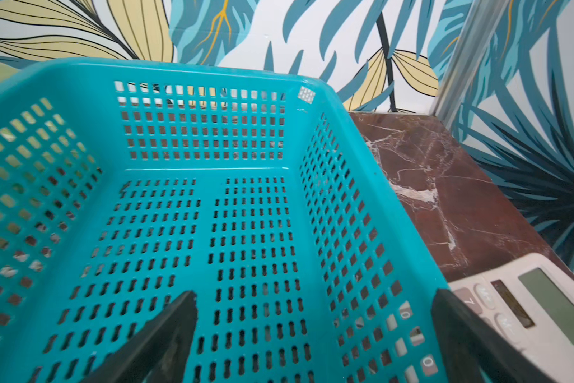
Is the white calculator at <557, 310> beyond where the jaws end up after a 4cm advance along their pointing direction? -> Yes
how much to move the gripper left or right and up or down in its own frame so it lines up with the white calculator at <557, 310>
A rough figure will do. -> Right: 18cm and down: 8cm
